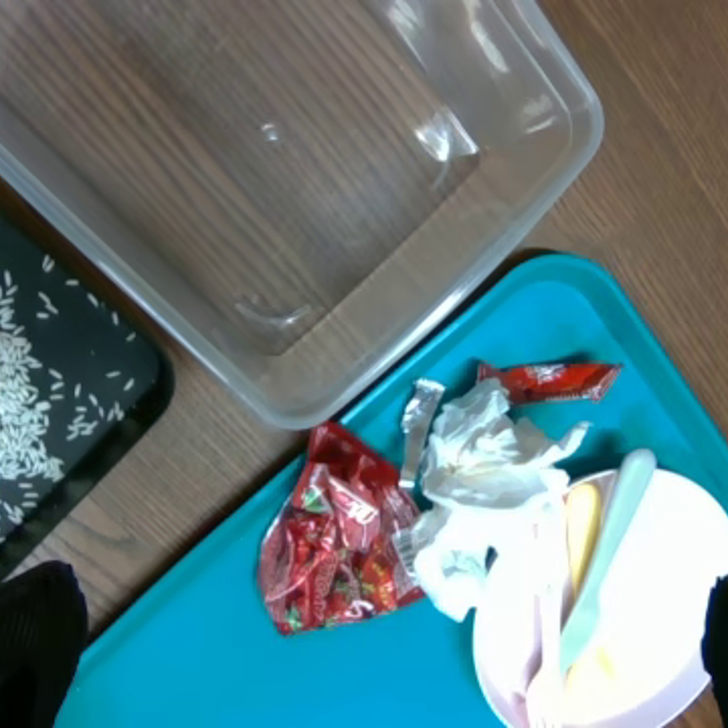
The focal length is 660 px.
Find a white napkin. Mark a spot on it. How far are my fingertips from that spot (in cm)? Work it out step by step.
Where the fingertips would meet: pixel (389, 598), depth ≈ 9.5 cm
White napkin: pixel (490, 484), depth ≈ 33.0 cm
Ahead = object depth - fingertip depth = 33.0 - 9.5 = 23.5 cm
Right of the fingertips ≈ 4.8 cm
Down from the fingertips ≈ 2.5 cm
Straight-line distance = √(ahead² + right² + down²) = √(23.5² + 4.8² + 2.5²) = 24.1 cm
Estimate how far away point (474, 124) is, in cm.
34.2
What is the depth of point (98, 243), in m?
0.228
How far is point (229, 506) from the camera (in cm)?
34.9
